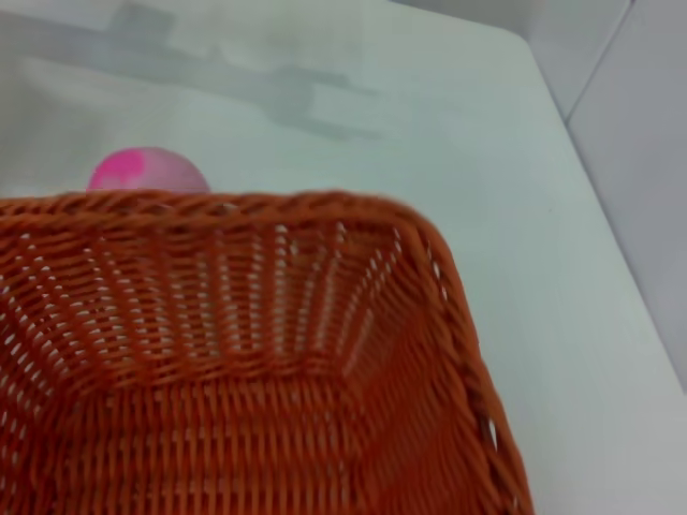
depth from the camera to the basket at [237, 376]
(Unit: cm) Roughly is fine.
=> 33
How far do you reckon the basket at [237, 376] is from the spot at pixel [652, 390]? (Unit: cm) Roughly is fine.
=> 25
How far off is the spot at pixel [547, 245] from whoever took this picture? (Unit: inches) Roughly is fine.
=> 19
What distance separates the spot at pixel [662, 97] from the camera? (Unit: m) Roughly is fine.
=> 0.45
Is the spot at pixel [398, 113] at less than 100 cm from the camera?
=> yes
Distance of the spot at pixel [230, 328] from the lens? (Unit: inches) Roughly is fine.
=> 12
